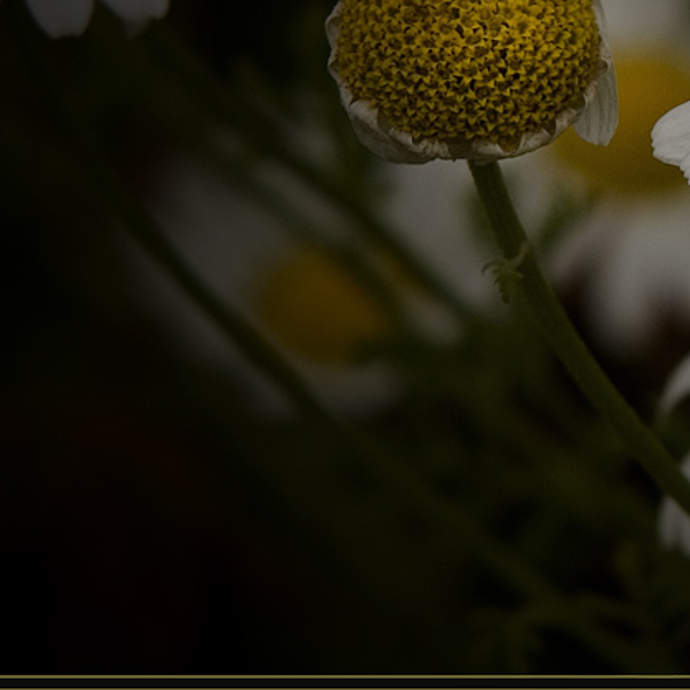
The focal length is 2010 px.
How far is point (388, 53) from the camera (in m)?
0.076
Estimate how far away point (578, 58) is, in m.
0.076
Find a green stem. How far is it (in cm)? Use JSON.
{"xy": [634, 426], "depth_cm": 7.7}
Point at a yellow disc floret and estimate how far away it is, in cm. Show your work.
Location: (469, 35)
Edge pixels: (336, 25), (601, 45)
Span in the image = √((601 − 336)² + (45 − 25)²) = 266 px
Real span ≈ 1.0 cm
Distance = focal length × real span ÷ span in the image = 2010 × 1.0 ÷ 266 = 7.6 cm
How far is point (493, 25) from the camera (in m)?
0.075
